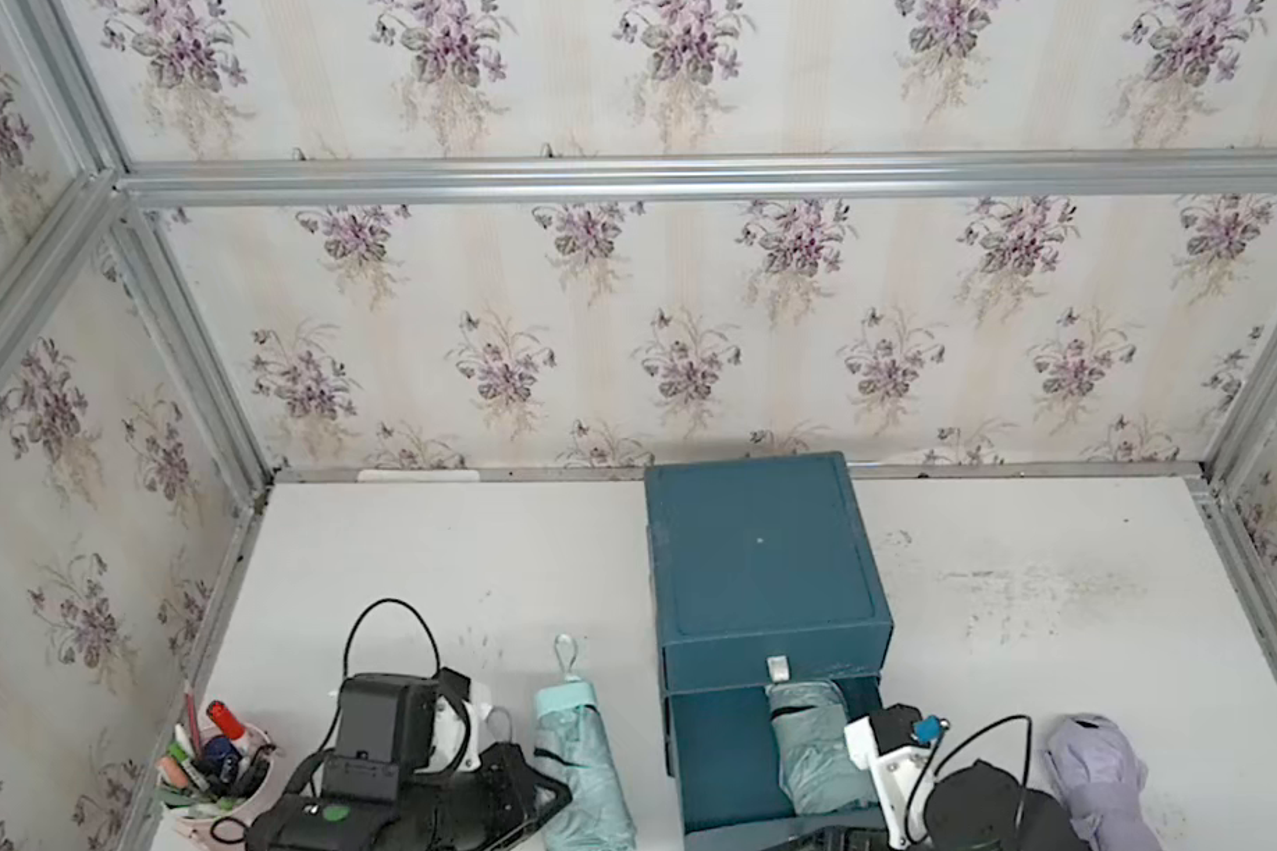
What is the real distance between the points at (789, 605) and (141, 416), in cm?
70.9
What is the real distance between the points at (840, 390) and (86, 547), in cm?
79.9
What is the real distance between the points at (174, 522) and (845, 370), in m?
0.77
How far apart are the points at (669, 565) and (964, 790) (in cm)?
35.7
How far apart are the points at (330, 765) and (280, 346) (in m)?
0.65
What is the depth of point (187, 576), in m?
1.13
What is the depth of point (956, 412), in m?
1.22
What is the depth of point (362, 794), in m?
0.65
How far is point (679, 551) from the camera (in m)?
0.86
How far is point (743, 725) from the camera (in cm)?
89.6
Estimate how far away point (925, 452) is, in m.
1.27
